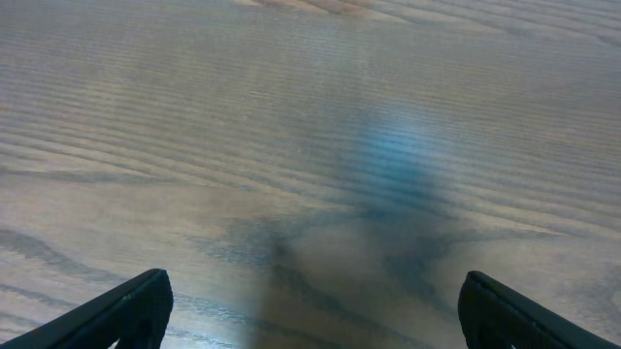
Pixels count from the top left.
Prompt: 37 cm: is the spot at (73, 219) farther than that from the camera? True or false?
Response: false

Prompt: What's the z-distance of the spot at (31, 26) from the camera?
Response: 27.2 cm

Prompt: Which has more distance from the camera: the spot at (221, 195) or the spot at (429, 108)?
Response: the spot at (429, 108)

